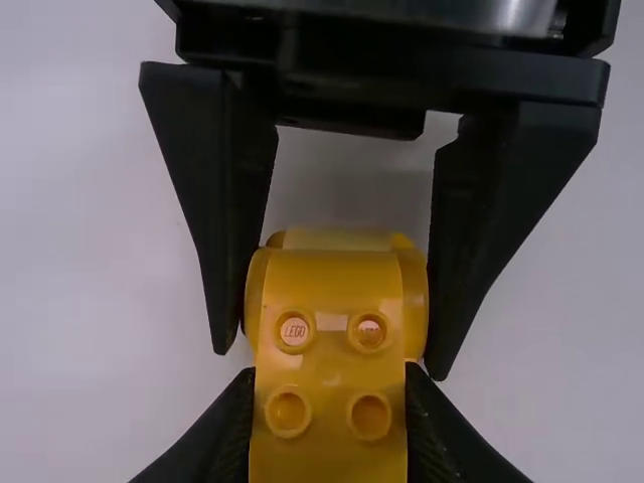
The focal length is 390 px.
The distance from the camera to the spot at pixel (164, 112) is 8.3 cm.
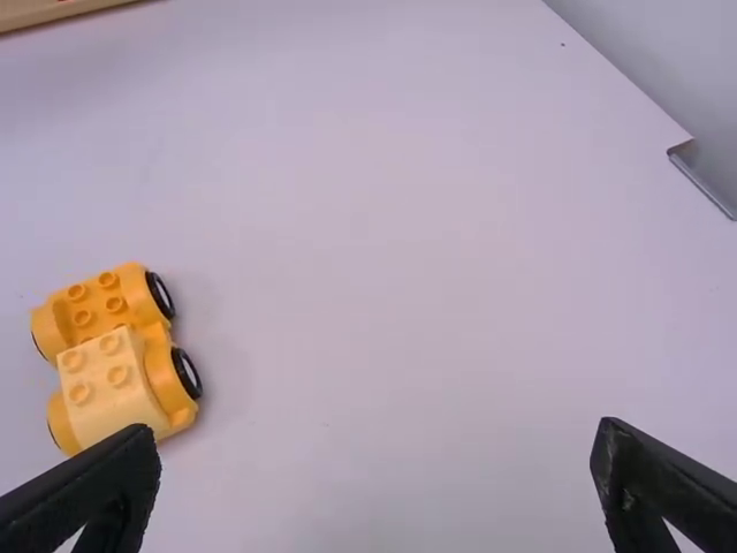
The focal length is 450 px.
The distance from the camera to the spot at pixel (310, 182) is 29.3 cm.
